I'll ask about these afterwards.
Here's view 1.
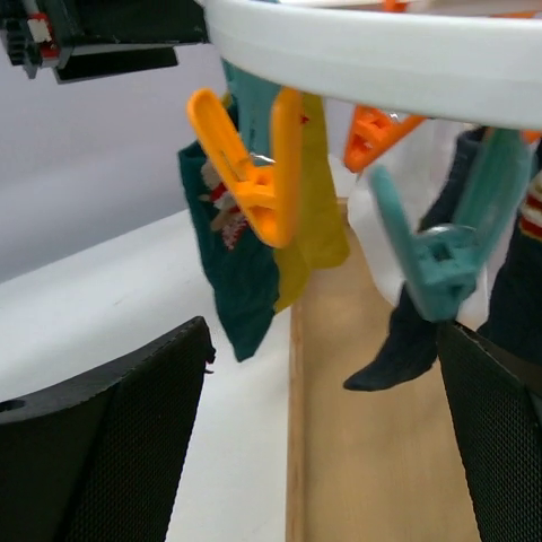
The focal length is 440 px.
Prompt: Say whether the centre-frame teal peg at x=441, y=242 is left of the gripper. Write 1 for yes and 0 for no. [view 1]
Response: 0

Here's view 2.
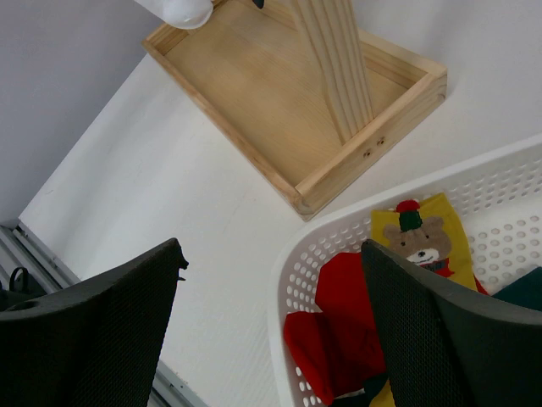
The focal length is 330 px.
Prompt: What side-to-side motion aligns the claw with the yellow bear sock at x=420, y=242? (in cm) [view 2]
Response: Right: 12.5cm.

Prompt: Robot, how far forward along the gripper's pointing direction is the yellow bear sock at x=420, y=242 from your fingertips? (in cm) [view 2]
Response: Approx. 7.0cm.

